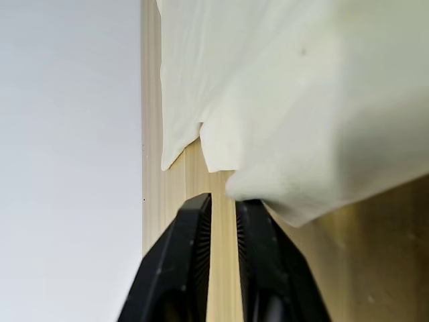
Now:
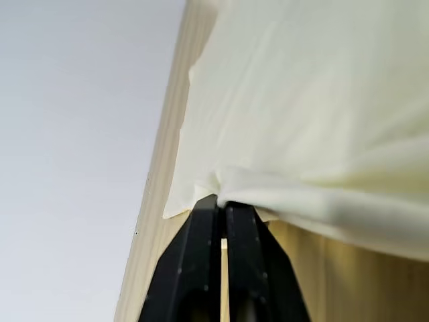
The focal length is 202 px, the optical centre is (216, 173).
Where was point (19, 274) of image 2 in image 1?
[30, 251]
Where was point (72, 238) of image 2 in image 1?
[72, 210]
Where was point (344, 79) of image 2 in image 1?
out of view
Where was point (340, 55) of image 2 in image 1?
out of view
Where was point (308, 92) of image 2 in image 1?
out of view
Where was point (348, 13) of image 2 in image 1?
out of view
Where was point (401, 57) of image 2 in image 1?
out of view
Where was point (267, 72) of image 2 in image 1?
out of view
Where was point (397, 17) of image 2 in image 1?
out of view
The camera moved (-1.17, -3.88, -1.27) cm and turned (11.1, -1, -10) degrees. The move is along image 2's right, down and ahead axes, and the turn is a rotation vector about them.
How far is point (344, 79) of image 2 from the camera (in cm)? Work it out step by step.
Match in image 1: out of view, so can't triangulate
Depth by eye: about 12.1 cm
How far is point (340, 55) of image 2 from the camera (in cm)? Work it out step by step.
Match in image 1: out of view, so can't triangulate
Depth by eye: about 12.7 cm
